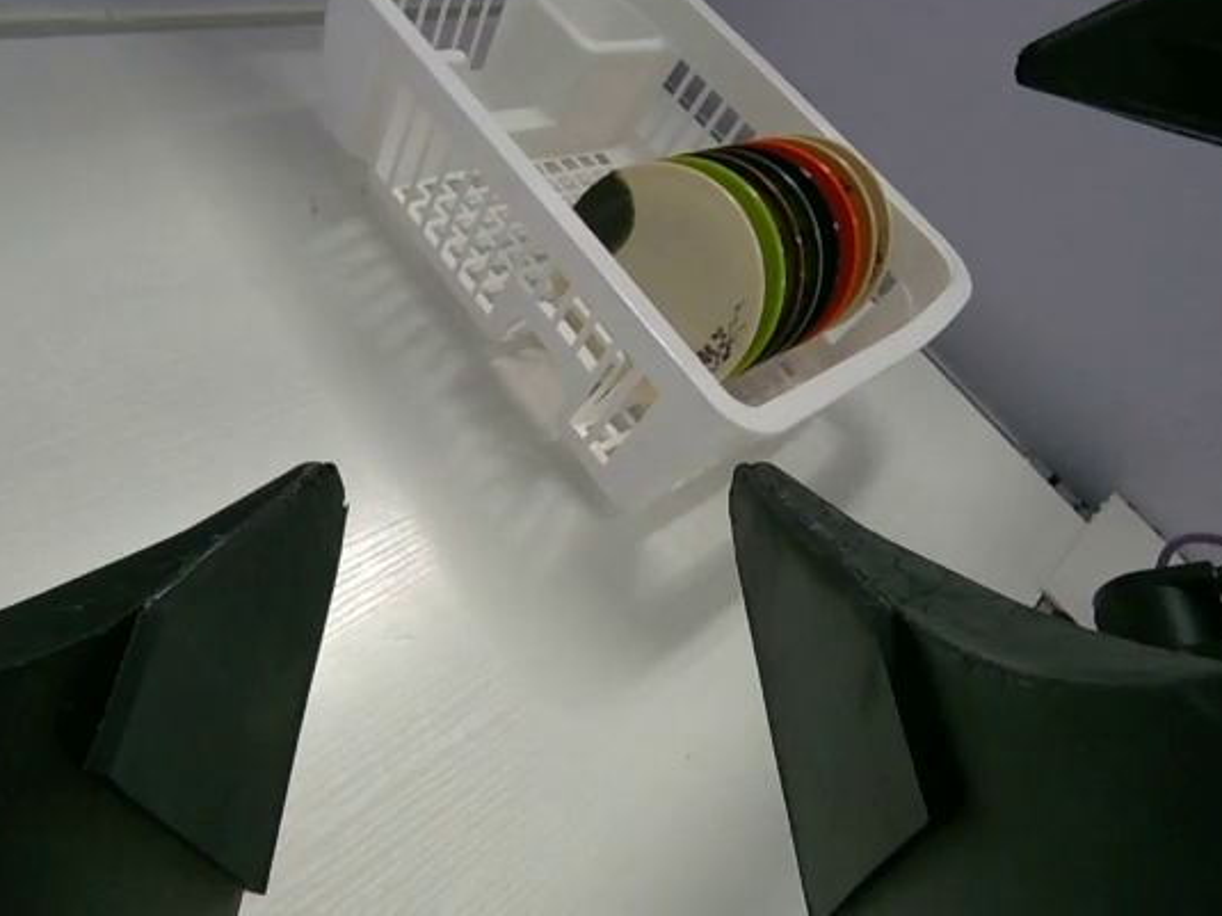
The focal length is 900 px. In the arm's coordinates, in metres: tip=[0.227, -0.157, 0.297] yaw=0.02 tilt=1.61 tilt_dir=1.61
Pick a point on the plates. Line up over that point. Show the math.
Plates: at (745, 254)
Spot straight below the gripper: (255, 876)
Gap right in the image ≈ 0.191 m
Gap up in the image ≈ 0.318 m
Image right, in the arm's axes = (cos(yaw), sin(yaw)) = (cos(0.02), sin(0.02)) = (1.000, 0.020)
Image up, in the arm's axes = (-sin(yaw), cos(yaw)) = (-0.020, 1.000)
Move = gap right × image right + gap up × image up = 0.191 × (1.000, 0.020) + 0.318 × (-0.020, 1.000) = (0.185, 0.322) m
Goal = tip + move = (0.227, -0.157) + (0.185, 0.322) = (0.412, 0.165) m
Length of the move = √(0.185² + 0.322²) = 0.371 m
Lined up before the move (within 0.02 m)? 0.371 ≥ 0.02, so no
